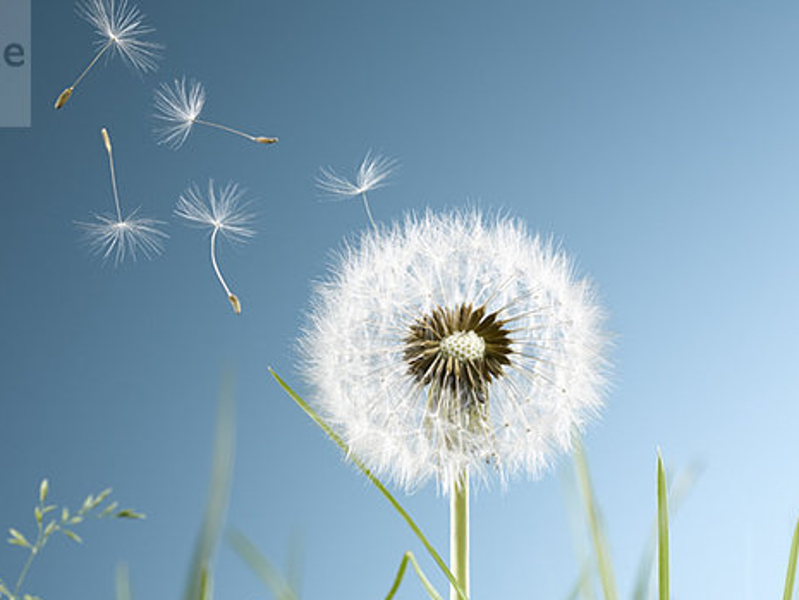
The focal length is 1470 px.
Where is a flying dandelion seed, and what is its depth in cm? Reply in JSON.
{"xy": [122, 226], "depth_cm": 22.1}
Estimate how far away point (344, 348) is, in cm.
20.5
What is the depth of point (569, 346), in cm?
20.2
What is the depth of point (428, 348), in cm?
18.5
